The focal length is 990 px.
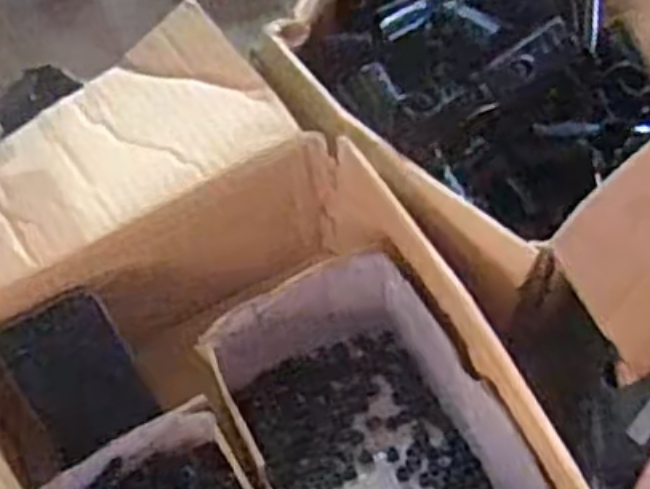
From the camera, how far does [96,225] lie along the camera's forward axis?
0.620 metres

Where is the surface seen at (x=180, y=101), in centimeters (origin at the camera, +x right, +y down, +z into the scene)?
(-9.5, -9.3, 67.6)

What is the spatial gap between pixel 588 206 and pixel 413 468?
0.230m

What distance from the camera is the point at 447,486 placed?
2.151 feet

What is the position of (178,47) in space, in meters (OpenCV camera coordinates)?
(-0.098, -0.132, 0.694)

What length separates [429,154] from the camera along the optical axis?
69.7 cm

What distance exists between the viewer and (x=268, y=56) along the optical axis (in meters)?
0.706

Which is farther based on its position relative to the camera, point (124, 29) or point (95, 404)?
point (124, 29)

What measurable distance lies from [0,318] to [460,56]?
14.67 inches

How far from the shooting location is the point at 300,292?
0.641m

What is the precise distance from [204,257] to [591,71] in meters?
0.325

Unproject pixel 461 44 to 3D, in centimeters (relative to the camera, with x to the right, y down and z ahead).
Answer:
(10.1, -14.6, 74.1)

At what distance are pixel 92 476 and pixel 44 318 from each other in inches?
4.16

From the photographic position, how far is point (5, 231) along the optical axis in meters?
0.633

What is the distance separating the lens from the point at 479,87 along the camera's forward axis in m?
0.700

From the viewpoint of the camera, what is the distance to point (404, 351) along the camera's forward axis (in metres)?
0.699

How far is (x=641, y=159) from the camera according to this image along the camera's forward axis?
0.536 metres

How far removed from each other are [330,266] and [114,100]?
18.9cm

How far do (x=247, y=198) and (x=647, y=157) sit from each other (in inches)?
10.18
